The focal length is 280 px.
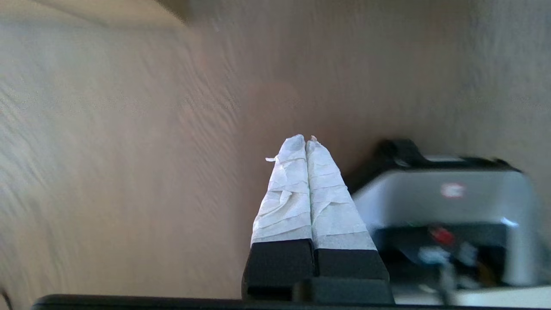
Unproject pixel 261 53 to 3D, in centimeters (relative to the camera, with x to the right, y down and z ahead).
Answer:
(-3.0, -23.5, 61.9)

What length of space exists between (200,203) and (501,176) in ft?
2.072

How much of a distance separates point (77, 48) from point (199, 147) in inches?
12.31

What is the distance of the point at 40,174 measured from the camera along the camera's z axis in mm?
635

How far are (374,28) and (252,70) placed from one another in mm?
296

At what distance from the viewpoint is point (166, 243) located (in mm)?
727

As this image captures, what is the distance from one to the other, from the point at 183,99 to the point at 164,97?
1.62 inches

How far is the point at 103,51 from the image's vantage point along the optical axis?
570mm

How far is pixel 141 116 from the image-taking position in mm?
621

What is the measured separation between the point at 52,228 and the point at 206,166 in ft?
1.327

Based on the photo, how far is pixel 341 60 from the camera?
0.647 m

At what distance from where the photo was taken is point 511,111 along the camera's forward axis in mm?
753

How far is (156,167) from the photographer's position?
66.2 centimetres

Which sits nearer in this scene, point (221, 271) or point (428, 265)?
point (428, 265)

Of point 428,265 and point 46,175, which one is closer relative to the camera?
point 428,265

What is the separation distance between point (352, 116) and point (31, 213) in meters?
0.807

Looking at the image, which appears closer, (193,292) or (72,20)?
(72,20)

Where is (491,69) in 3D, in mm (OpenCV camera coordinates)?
(552, -230, 703)

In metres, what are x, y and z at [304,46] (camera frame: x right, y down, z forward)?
(0.066, -0.254, 0.627)

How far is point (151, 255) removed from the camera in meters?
0.732

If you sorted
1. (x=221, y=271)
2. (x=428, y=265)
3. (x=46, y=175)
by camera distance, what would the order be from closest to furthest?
(x=428, y=265) → (x=46, y=175) → (x=221, y=271)

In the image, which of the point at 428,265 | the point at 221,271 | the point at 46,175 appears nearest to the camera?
the point at 428,265

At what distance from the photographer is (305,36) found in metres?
0.620
